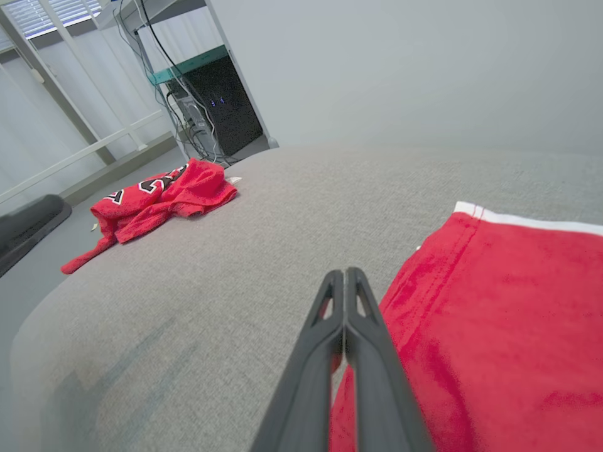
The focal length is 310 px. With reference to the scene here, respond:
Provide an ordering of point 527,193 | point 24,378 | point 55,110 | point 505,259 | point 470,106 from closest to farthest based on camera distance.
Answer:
point 505,259
point 527,193
point 24,378
point 470,106
point 55,110

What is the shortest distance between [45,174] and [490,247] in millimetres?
2593

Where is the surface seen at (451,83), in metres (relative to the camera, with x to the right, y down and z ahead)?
(0.278, -0.267, 0.561)

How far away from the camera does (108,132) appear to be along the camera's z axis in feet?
7.483

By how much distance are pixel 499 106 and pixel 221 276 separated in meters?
0.550

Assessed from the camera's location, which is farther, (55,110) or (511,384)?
(55,110)

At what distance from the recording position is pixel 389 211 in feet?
0.871

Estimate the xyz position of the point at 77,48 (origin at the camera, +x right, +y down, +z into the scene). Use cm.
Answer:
(-136.4, -108.3, 208.2)

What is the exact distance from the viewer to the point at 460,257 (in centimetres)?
15.0

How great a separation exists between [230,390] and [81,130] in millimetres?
2520

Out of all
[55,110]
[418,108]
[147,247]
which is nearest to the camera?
[147,247]

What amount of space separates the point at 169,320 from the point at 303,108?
2.447ft

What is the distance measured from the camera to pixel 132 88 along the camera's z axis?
232.7cm

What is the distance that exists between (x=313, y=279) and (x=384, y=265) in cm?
5.4

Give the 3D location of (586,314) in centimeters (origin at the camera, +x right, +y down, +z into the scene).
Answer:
(11.1, 3.4, 10.4)

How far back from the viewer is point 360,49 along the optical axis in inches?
25.81

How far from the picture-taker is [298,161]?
470 millimetres

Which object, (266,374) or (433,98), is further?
(433,98)

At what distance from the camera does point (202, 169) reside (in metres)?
0.487

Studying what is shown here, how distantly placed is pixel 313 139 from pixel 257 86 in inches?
8.96

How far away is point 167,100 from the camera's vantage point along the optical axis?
1.679m

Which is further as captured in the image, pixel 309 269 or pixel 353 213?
pixel 353 213

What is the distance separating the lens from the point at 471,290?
0.131 m
